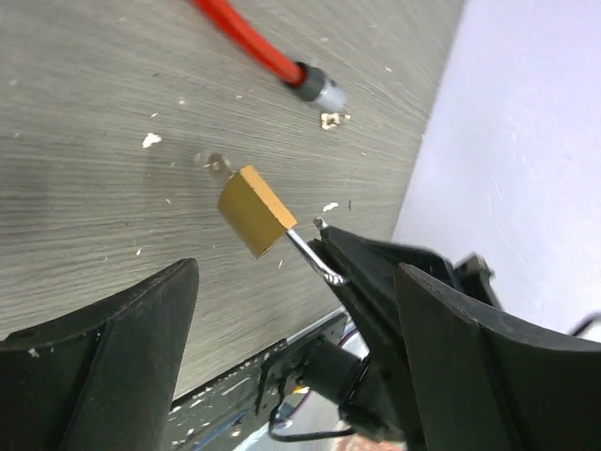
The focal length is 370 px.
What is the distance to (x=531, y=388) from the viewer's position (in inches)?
2.46

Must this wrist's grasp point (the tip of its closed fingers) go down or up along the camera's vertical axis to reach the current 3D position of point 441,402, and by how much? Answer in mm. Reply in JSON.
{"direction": "down", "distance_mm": 32}

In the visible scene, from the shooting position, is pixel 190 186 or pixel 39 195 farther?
pixel 190 186

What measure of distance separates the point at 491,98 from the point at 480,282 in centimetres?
49.9

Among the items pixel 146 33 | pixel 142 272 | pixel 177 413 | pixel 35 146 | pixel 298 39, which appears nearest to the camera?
pixel 35 146

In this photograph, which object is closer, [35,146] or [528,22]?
[35,146]

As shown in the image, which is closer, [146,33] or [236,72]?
[146,33]

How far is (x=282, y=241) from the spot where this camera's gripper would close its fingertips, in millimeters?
186

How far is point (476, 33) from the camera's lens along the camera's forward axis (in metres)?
0.60

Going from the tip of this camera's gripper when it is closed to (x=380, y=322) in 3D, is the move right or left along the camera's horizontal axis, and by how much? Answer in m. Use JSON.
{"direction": "right", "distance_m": 0.044}

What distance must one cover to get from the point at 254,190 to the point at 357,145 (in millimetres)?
244

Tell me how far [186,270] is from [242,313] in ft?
0.64

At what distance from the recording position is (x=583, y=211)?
0.55 m

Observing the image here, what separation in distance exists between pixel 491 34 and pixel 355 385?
577mm

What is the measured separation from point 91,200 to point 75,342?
12.5 centimetres

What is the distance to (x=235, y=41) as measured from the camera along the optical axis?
0.21 metres

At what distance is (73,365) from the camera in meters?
0.07

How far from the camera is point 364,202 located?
18.83 inches

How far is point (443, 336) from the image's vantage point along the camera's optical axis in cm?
10.0

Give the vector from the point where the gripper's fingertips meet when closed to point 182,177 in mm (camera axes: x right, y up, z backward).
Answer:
(-67, 46, -67)

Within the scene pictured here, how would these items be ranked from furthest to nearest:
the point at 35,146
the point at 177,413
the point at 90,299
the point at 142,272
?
the point at 177,413
the point at 142,272
the point at 90,299
the point at 35,146

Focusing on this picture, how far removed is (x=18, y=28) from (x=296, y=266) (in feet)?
0.93

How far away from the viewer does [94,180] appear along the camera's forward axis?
0.17m

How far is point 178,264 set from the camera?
13.5 centimetres

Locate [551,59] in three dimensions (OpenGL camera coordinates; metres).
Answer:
(0.382, 0.255, -0.554)

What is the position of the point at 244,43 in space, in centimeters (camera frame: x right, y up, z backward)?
(-3.2, 10.6, -21.1)

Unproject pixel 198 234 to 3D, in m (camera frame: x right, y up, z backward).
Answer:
(-0.067, -0.005, -0.243)
